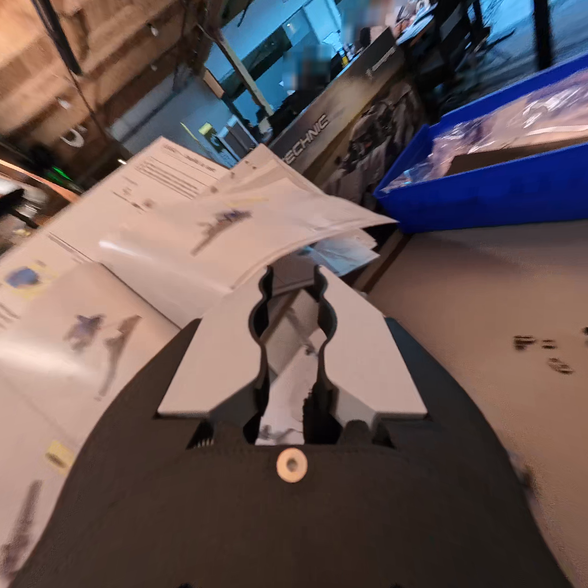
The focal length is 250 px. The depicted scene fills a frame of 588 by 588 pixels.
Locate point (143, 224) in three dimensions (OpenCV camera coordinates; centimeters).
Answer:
(-16.4, -7.6, 26.9)

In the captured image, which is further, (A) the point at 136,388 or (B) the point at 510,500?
(A) the point at 136,388

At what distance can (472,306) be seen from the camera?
0.994 ft

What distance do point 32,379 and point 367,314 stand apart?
279 mm

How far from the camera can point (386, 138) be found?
0.447 meters

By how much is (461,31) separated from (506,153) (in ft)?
7.421

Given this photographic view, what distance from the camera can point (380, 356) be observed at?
78mm

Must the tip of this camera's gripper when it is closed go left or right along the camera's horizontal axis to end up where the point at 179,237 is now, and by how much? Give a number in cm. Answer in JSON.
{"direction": "left", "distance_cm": 11.3}

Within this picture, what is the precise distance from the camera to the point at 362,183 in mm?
440

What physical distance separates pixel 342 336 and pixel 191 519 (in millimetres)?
60

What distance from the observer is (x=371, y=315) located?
95mm

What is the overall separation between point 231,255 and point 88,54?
238.12 inches

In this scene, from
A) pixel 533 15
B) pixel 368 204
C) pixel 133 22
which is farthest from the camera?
pixel 133 22

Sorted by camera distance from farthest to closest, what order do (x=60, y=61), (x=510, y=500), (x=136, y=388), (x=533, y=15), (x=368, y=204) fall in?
(x=60, y=61) → (x=533, y=15) → (x=368, y=204) → (x=136, y=388) → (x=510, y=500)

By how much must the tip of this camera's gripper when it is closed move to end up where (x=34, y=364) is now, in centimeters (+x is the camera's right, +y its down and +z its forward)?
(-22.2, 7.6, 5.9)

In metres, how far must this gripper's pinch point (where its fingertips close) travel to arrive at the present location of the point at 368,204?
0.363

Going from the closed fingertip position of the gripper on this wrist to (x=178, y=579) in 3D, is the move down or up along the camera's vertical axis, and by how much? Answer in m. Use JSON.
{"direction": "down", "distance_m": 0.058}

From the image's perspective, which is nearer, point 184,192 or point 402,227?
point 184,192

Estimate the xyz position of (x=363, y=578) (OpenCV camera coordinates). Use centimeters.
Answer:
(1.0, 4.2, 3.7)

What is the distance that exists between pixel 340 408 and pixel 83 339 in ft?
0.799

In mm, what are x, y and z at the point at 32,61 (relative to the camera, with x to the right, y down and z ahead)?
(-3506, -3128, 3313)

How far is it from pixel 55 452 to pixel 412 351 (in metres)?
0.263

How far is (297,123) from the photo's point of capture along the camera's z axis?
37.1cm

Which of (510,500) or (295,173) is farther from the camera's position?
(295,173)

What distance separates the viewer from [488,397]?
0.238m

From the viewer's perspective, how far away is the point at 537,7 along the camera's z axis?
2.942ft

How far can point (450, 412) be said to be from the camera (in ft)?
0.204
